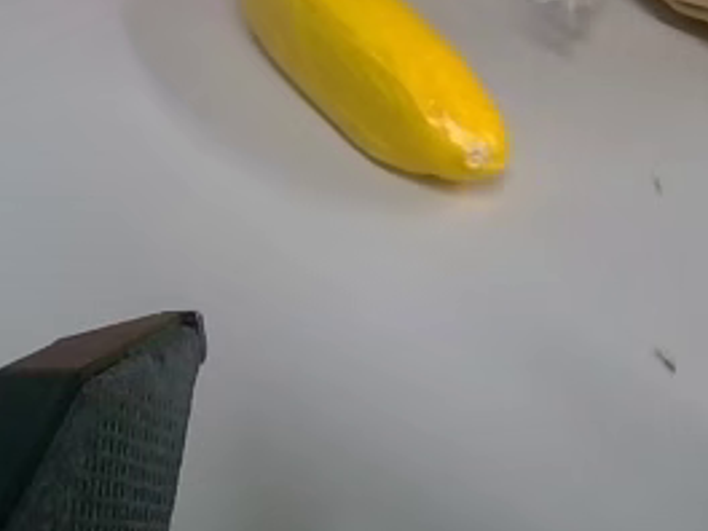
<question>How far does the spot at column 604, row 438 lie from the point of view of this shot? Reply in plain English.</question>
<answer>The estimated depth of the spot at column 604, row 438 from the camera is 168mm.</answer>
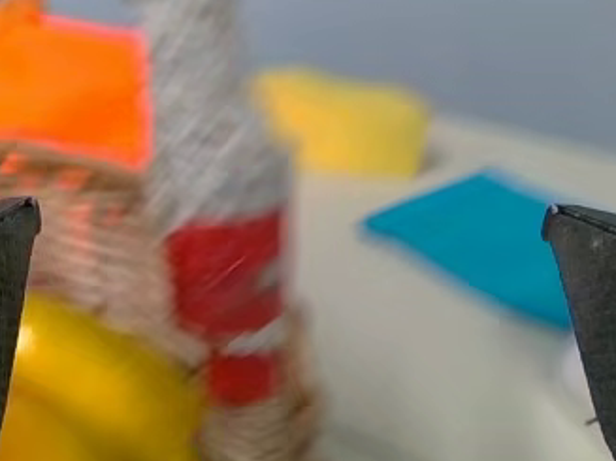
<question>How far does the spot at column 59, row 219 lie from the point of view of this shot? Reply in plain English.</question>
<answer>The estimated depth of the spot at column 59, row 219 from the camera is 245mm.</answer>
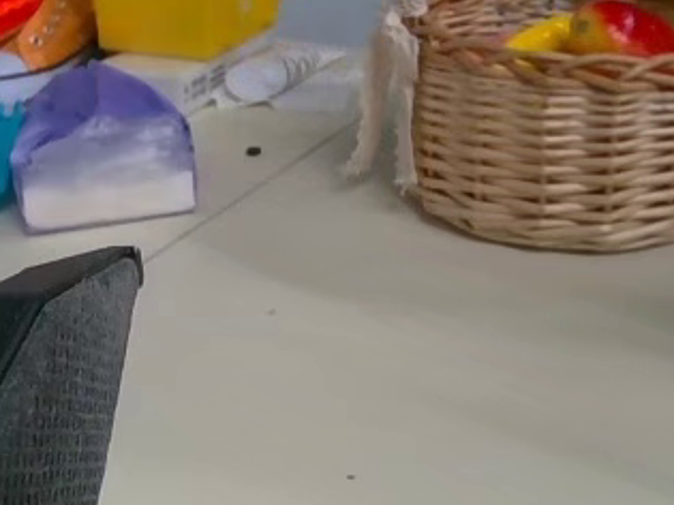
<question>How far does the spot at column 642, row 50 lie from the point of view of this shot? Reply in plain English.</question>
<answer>The estimated depth of the spot at column 642, row 50 from the camera is 421mm.</answer>
